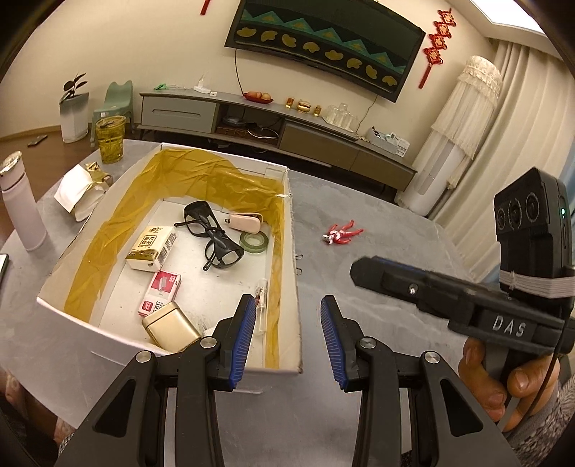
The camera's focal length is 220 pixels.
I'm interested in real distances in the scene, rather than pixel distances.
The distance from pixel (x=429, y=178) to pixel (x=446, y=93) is 0.960 m.
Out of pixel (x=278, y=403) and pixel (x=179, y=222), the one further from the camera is pixel (x=179, y=222).
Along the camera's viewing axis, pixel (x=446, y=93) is 1.330 m out.
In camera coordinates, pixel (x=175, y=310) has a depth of 0.203 m.
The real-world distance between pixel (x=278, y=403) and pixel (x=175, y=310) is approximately 0.158 m.
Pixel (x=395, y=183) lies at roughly 1.698 m from the camera.
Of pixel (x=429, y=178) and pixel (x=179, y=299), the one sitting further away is pixel (x=429, y=178).
